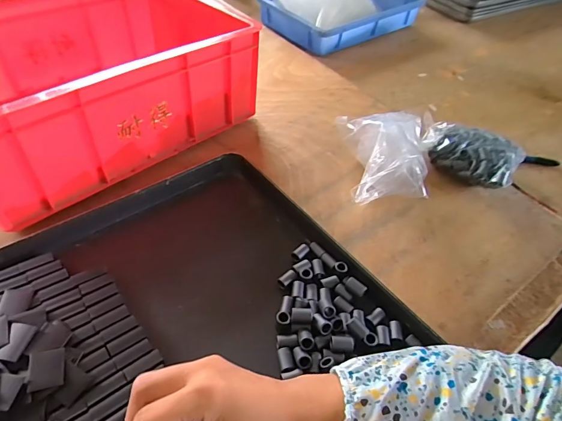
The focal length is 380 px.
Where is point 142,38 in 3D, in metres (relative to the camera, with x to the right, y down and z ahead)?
(-0.251, -0.312, 0.692)

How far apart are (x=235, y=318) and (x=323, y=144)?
32.1 cm

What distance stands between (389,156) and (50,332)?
42.1 centimetres

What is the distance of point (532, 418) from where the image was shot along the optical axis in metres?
0.268

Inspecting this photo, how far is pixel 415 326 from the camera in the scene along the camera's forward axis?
38.6 cm

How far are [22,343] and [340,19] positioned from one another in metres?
0.839

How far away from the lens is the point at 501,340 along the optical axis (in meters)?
0.413

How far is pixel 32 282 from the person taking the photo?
38.9 centimetres

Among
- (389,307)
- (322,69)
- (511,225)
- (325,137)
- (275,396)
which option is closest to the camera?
(275,396)

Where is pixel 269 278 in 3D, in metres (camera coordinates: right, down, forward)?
(-0.013, 0.075, 0.419)

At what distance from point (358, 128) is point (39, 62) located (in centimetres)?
51.1

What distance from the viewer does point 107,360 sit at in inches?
13.44

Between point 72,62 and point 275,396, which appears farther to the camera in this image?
point 72,62

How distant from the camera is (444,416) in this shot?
27.2 centimetres

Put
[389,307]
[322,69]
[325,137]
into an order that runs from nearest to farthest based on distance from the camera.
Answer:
[389,307] → [325,137] → [322,69]

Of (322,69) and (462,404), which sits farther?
(322,69)

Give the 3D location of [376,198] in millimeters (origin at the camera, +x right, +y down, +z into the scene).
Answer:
(127, -16, 513)

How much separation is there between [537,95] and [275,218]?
0.629m

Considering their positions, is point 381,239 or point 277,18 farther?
point 277,18

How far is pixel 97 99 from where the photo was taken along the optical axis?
0.424m

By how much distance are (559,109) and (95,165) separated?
80.9 cm

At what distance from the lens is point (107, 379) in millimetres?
331

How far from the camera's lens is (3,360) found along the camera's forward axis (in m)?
0.323
